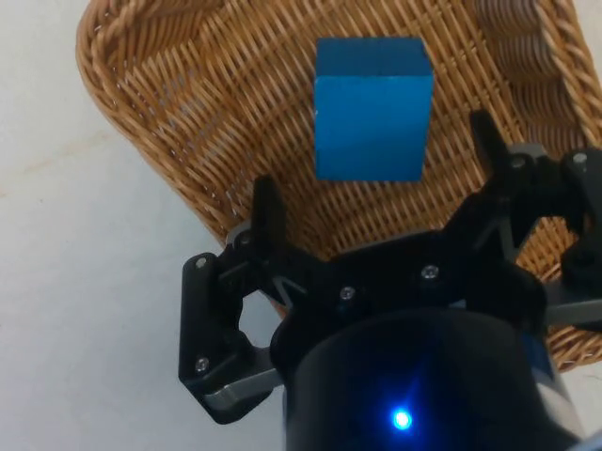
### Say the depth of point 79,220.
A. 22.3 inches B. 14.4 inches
B.

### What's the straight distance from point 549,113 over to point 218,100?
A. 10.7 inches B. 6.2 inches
B.

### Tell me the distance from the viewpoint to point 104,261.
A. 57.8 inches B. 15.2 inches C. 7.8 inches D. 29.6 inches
B.

